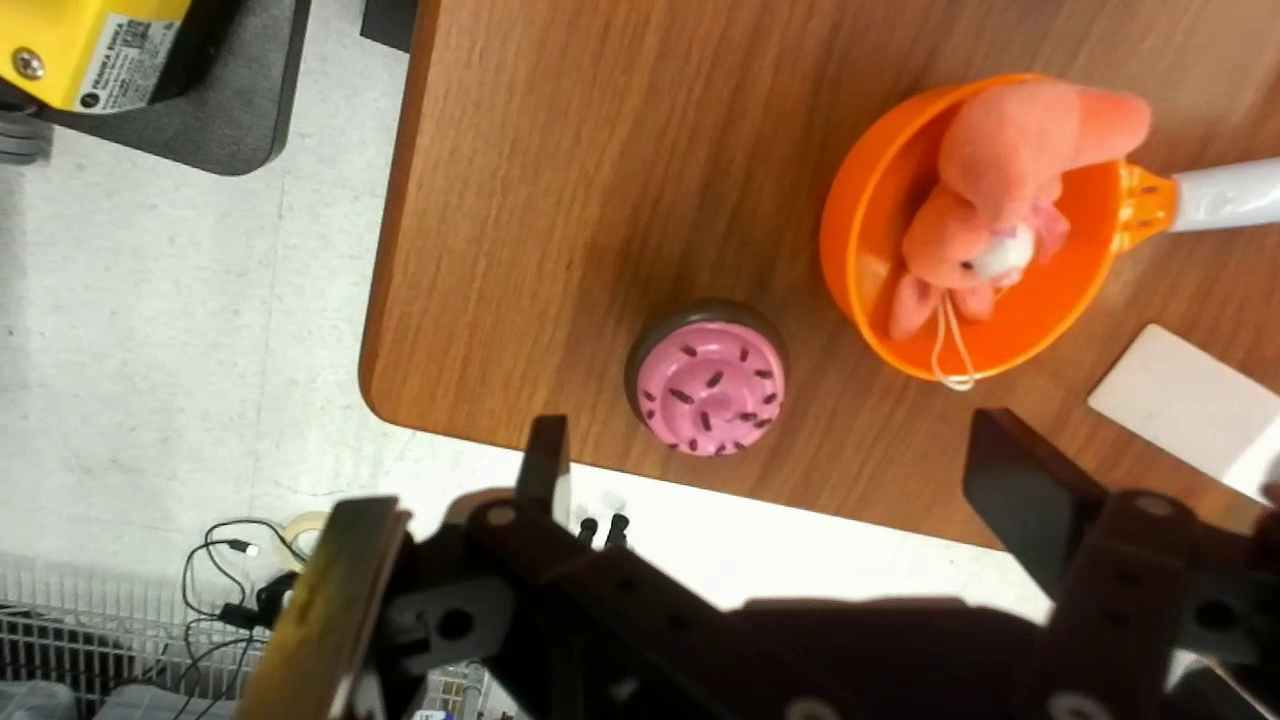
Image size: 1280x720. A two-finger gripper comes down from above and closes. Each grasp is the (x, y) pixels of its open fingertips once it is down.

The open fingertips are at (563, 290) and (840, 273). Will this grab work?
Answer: No

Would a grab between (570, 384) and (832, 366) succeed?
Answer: Yes

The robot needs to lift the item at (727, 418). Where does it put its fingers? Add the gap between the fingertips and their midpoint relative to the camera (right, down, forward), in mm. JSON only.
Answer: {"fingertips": [[593, 400], [810, 314]], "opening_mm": 72, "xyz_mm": [19, -1, 229]}

